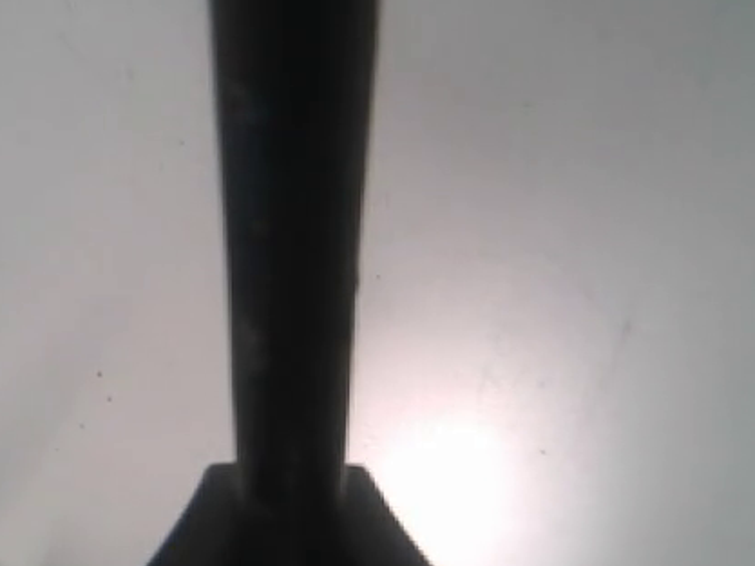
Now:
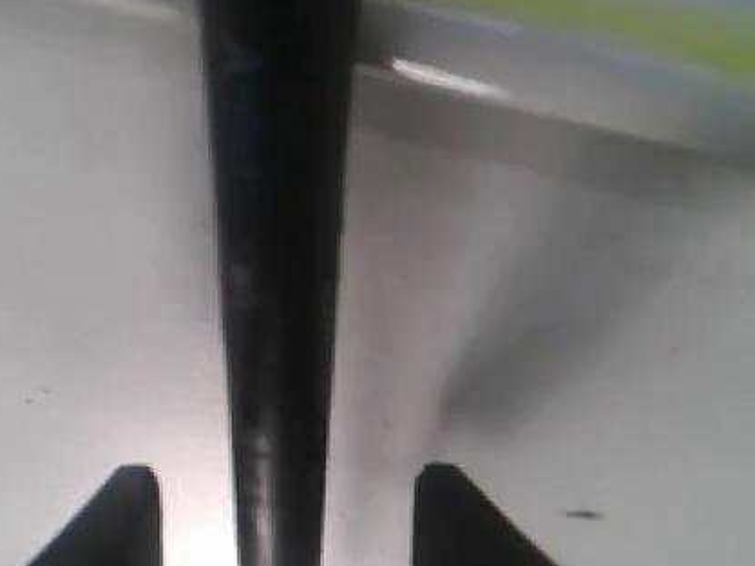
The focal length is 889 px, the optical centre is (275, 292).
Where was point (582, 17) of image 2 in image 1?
out of view
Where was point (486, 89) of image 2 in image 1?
out of view
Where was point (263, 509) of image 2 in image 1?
moved
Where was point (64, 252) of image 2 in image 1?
out of view
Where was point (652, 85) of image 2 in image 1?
out of view
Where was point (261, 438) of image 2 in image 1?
moved
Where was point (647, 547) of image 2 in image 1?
out of view
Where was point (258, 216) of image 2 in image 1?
moved
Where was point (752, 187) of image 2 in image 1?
out of view
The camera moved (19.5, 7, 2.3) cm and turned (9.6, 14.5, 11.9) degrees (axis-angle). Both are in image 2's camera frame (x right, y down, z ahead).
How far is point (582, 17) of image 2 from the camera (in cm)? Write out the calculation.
In image 1: out of view, so can't triangulate
Depth: about 7.2 cm
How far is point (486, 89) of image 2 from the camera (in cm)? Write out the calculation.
In image 1: out of view, so can't triangulate
Depth: about 8.2 cm
